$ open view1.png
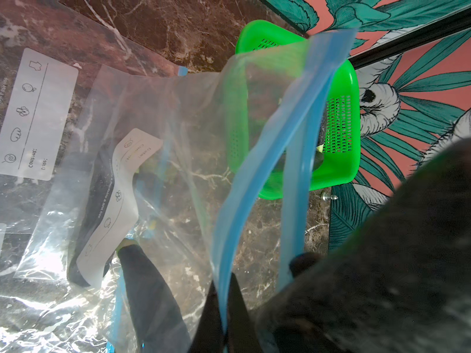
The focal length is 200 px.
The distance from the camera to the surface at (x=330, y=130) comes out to 548 mm.
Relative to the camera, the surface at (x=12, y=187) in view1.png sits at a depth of 211 mm.
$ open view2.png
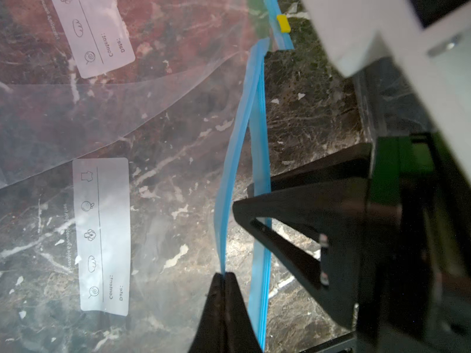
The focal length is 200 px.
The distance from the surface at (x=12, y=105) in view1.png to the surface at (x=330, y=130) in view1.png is 612 mm.
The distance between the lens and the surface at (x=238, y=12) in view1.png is 397 mm.
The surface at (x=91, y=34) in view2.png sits 172 mm from the camera.
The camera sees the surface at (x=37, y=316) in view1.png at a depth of 228 mm.
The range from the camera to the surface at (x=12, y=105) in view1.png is 208 mm.
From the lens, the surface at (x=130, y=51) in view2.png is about 178 mm away.
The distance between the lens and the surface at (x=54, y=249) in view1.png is 235 mm.
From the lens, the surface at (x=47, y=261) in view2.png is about 179 mm away.
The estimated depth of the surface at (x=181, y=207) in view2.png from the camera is 196 mm.
